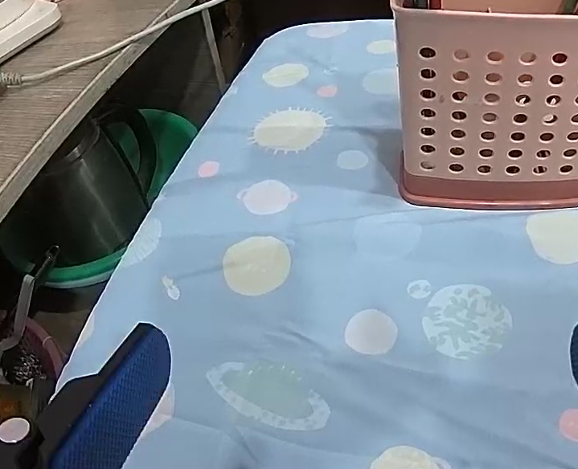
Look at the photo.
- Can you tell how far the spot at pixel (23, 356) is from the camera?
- 55.6cm
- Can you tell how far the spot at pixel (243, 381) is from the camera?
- 27.4cm
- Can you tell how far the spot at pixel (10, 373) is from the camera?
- 55.1cm
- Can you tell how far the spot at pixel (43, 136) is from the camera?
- 35.8cm
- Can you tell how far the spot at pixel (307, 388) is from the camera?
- 26.5cm
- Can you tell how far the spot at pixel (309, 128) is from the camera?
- 41.5cm
